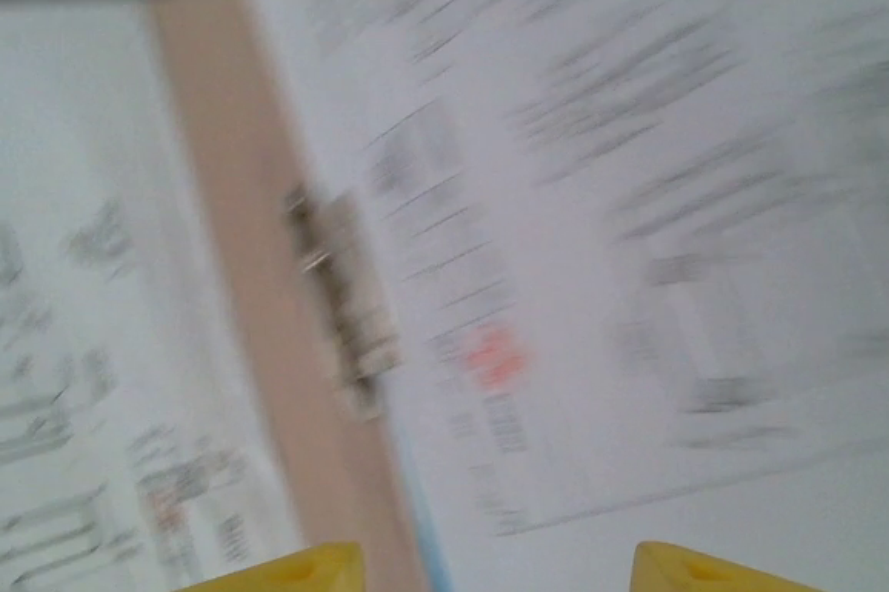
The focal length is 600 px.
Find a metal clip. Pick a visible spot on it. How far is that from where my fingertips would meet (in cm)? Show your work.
Where the fingertips would meet: pixel (500, 570), depth ≈ 9.3 cm
Metal clip: pixel (340, 276), depth ≈ 23.6 cm
Ahead = object depth − fingertip depth = 23.6 − 9.3 = 14.3 cm
Right of the fingertips ≈ -6.2 cm
Down from the fingertips ≈ -6.2 cm
Distance = √(ahead² + right² + down²) = √(14.3² + (-6.2)² + (-6.2)²) = 16.8 cm
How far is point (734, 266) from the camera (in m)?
0.16
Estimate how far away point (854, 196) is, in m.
0.14
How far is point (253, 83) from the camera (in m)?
0.26
